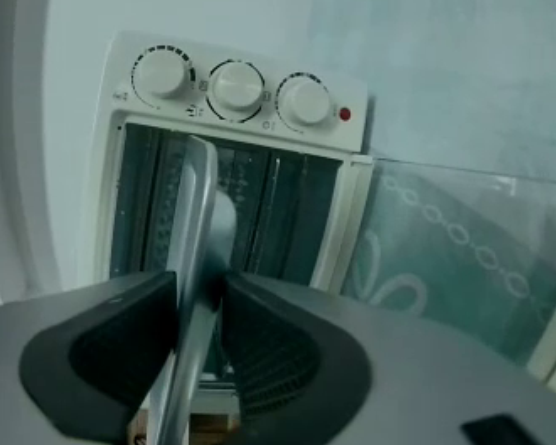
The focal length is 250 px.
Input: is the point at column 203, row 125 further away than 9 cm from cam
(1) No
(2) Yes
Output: 2
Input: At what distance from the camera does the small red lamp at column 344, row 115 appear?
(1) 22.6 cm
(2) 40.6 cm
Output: 1
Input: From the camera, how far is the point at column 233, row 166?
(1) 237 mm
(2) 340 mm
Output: 1
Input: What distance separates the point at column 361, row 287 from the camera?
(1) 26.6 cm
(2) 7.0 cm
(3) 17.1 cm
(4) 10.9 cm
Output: 1
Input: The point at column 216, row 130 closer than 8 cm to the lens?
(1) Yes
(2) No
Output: 2
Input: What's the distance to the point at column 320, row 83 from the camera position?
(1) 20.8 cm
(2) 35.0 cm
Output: 1
